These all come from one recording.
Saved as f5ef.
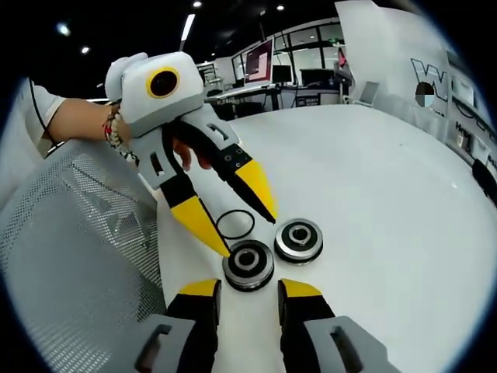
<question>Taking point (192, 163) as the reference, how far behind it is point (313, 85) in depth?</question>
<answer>1387 mm</answer>
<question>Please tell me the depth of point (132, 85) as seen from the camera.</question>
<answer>78 mm</answer>
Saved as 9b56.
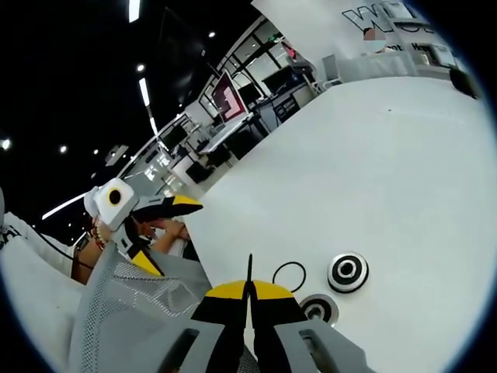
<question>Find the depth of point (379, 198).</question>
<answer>174 mm</answer>
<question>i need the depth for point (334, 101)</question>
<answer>550 mm</answer>
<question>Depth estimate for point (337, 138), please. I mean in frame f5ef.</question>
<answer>331 mm</answer>
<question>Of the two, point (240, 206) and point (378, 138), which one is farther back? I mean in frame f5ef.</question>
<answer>Point (378, 138)</answer>
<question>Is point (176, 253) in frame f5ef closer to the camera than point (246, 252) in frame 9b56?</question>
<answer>Yes</answer>
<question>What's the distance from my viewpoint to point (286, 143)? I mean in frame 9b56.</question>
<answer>485 mm</answer>
